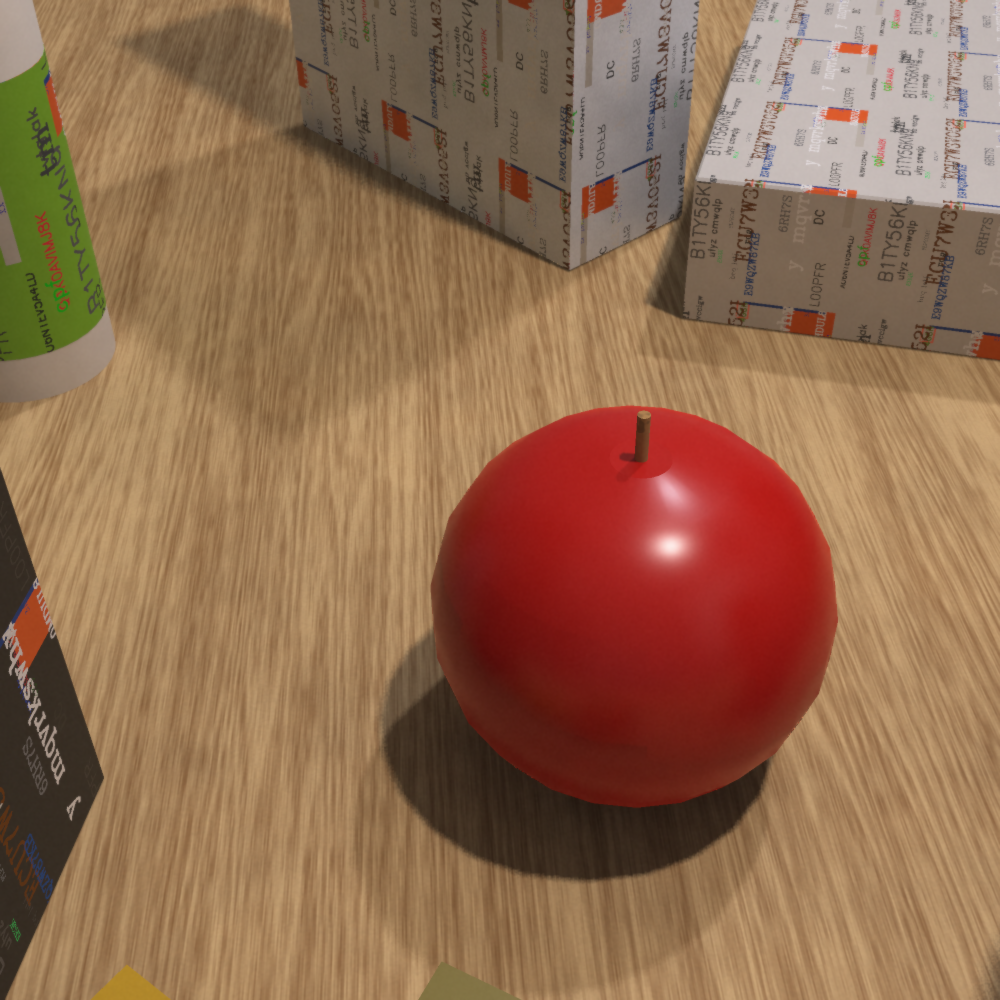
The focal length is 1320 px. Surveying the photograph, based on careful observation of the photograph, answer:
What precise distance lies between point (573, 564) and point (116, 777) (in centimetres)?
12.0

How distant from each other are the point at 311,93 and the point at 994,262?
273 millimetres

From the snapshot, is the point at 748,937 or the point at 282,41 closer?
the point at 748,937

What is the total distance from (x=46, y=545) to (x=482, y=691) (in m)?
0.152

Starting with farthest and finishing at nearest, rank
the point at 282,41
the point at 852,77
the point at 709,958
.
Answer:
1. the point at 282,41
2. the point at 852,77
3. the point at 709,958

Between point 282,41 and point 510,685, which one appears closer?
point 510,685

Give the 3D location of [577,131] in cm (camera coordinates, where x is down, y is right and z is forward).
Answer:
(-11.6, 2.4, 41.4)

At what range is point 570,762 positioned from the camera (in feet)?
0.802

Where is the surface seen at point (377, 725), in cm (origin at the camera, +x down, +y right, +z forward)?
(5.1, -2.8, 29.6)

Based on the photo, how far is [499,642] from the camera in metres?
0.241

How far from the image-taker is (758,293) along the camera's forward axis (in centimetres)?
40.9

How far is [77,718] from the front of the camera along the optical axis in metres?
0.269

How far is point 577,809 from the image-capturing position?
0.912 ft

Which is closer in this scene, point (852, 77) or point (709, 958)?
point (709, 958)

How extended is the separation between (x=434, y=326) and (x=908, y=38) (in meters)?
0.205

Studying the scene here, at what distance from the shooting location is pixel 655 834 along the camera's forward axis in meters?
0.273

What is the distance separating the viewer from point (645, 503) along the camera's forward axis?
239 mm

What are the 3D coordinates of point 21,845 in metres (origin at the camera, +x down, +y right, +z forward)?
(0.065, -0.090, 0.248)

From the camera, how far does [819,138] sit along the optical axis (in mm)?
409

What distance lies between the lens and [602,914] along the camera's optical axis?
259 mm

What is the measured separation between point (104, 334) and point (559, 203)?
151 millimetres

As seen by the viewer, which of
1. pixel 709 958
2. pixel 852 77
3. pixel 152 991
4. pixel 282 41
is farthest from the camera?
pixel 282 41

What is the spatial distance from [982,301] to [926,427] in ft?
0.150
